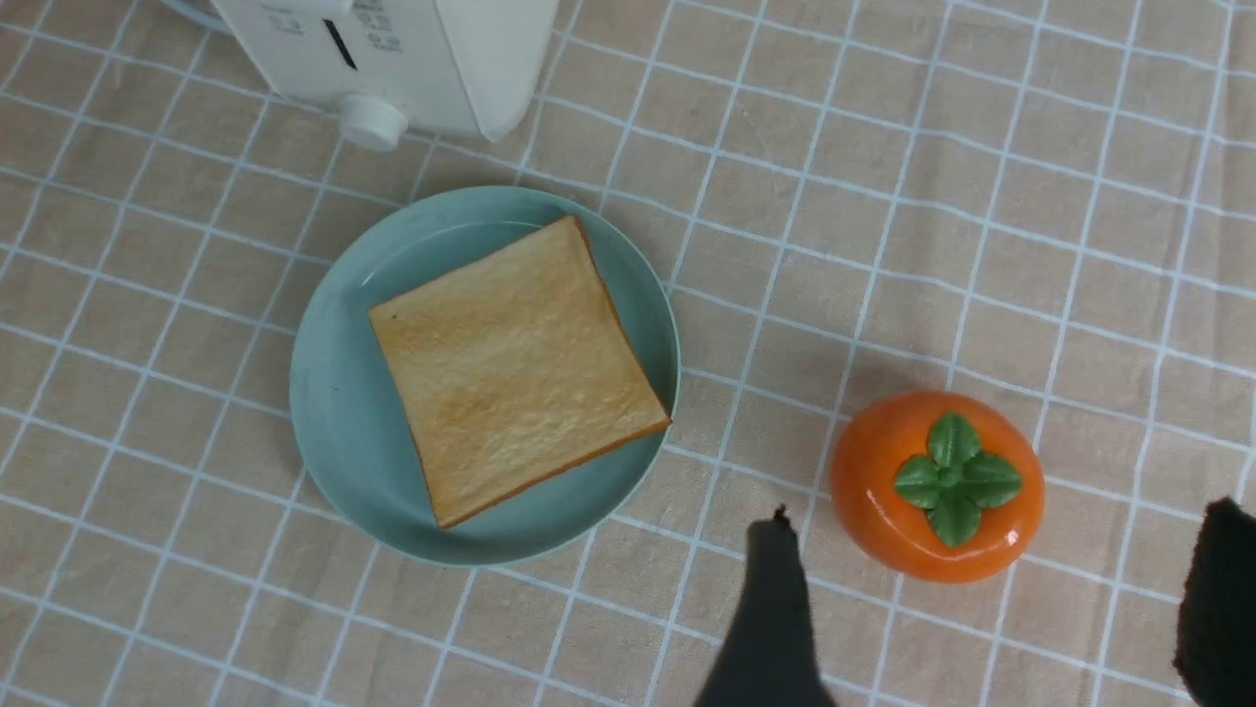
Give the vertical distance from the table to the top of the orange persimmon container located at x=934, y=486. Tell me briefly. It reaches 5.9cm.
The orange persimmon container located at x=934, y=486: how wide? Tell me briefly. Roughly 8.7cm.
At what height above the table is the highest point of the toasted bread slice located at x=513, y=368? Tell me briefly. It reaches 3.6cm.
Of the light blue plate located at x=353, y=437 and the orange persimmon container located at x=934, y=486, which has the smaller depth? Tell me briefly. The orange persimmon container is in front.
